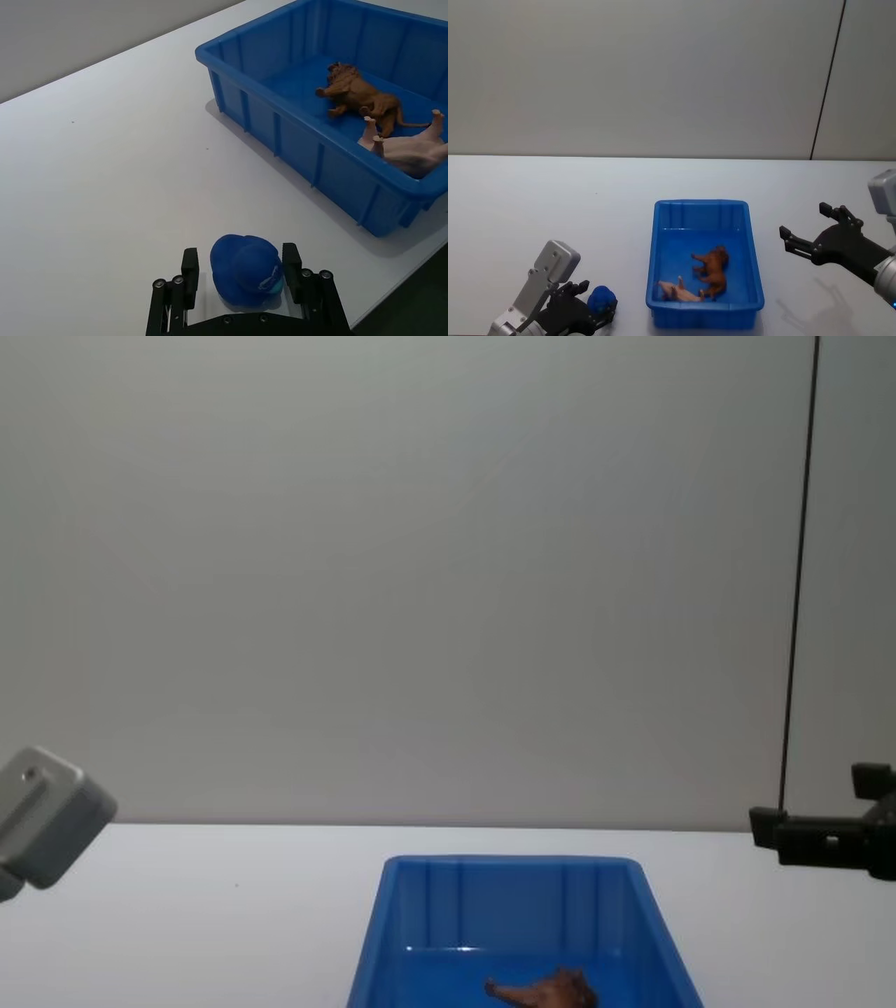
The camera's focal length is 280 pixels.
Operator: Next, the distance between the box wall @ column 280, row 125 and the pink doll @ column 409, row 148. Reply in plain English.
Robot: Just about 93 mm.
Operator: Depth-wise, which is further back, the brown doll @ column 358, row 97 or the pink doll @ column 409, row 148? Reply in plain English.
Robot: That's the brown doll.
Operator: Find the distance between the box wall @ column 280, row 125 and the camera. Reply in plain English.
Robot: 215 mm.
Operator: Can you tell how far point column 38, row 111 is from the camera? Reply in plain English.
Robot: It's 366 mm away.
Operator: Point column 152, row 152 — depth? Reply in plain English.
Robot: About 282 mm from the camera.
